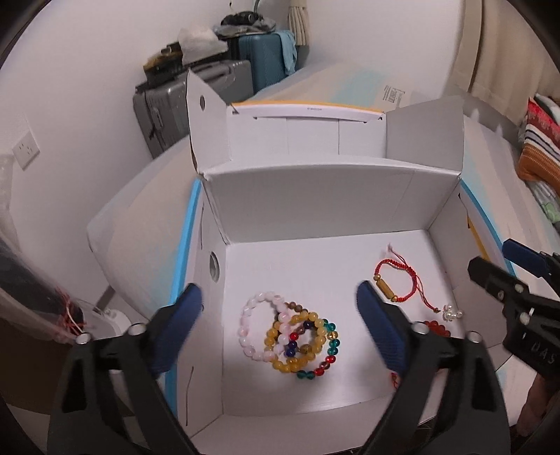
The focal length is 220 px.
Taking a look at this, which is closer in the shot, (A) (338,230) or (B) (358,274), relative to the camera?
(B) (358,274)

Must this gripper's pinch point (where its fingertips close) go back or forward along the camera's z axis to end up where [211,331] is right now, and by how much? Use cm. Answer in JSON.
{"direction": "forward", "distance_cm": 5.6}

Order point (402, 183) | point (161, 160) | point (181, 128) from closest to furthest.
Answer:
point (402, 183) → point (161, 160) → point (181, 128)

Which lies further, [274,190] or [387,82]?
[387,82]

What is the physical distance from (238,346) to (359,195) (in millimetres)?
220

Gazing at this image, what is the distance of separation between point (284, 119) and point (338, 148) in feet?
0.412

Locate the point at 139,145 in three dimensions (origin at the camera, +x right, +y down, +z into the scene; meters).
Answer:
(-0.554, -0.340, 0.681)

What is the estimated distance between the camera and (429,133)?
0.263 metres

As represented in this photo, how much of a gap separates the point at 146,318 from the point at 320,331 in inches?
10.49

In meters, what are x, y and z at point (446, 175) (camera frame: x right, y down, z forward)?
(0.219, -0.071, 0.211)

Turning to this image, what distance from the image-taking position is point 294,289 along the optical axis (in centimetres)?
25.1

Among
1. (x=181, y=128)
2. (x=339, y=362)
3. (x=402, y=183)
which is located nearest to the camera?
(x=339, y=362)

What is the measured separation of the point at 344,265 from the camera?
268 millimetres

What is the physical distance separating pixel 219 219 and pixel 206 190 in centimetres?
4.7

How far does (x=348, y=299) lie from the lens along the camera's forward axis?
241 millimetres

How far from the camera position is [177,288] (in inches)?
5.13

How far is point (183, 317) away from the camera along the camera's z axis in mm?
86

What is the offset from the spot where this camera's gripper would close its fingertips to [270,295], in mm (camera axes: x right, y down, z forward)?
(-10, 42, 115)

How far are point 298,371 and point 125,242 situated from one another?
331 mm

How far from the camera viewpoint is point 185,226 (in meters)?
0.161

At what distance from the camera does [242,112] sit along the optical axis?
0.374 metres

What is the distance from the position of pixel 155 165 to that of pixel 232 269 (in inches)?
14.21

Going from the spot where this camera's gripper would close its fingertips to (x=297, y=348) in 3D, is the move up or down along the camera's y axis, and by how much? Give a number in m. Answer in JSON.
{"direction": "down", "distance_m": 0.089}

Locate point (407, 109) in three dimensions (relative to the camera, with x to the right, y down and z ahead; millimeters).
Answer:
(248, -232, 310)

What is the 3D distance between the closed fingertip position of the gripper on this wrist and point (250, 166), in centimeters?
12.1

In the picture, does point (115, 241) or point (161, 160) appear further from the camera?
point (161, 160)

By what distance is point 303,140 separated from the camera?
403mm
